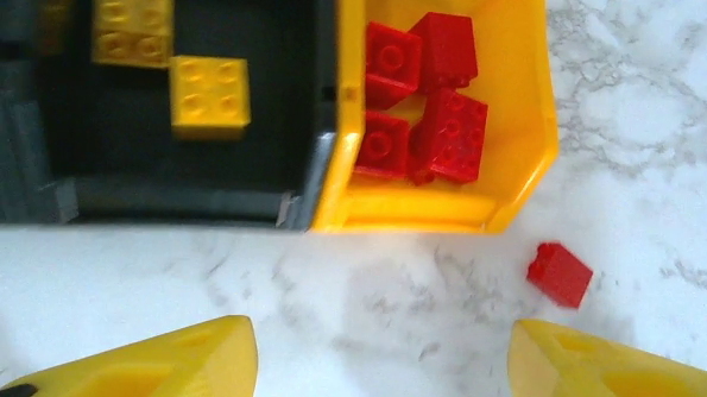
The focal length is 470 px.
<question>If you average the pixel positions of the yellow lego seen at (x=209, y=86) and the small red lego seen at (x=395, y=50), is the result to the right or left of the yellow lego seen at (x=209, y=86)?</question>
<answer>right</answer>
<question>If the small red lego seen at (x=395, y=50) slid steadily leftward across the picture while the yellow lego seen at (x=209, y=86) stayed put, would their side-to-side gap shrink at first?</question>
<answer>yes</answer>
